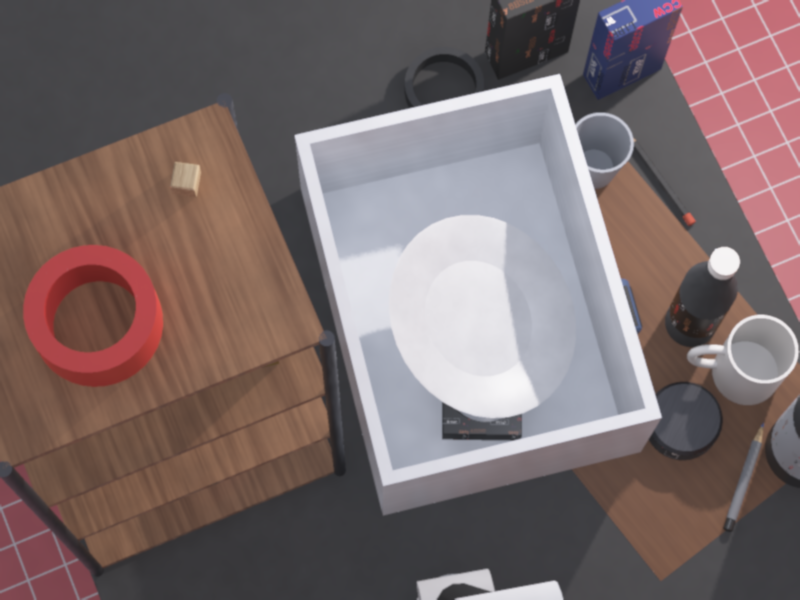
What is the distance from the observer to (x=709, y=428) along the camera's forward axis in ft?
7.06

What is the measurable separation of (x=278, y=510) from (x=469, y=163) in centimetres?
46.7

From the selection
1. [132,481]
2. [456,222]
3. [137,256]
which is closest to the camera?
[137,256]

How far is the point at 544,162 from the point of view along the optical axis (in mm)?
2274

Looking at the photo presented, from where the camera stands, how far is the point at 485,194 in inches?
89.07

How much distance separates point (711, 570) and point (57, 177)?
892 millimetres

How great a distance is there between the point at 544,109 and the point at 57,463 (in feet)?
2.36

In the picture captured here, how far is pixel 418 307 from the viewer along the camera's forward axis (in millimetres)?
2086

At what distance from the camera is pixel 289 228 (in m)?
2.25

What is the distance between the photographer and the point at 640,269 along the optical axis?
2241mm

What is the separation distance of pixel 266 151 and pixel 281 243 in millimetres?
633

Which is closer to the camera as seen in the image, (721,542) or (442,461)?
(442,461)

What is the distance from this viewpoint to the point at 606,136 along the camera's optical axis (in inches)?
88.38

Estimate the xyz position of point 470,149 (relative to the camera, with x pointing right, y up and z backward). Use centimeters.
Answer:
(8.2, 17.5, -224.3)

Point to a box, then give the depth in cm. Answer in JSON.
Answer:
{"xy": [629, 43], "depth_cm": 217.0}

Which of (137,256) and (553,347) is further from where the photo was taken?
(553,347)

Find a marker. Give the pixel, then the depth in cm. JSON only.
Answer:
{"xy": [743, 481], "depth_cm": 215.9}

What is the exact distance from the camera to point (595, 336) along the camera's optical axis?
2214 mm

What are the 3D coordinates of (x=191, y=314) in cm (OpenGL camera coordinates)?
(-17.8, -1.2, -164.3)
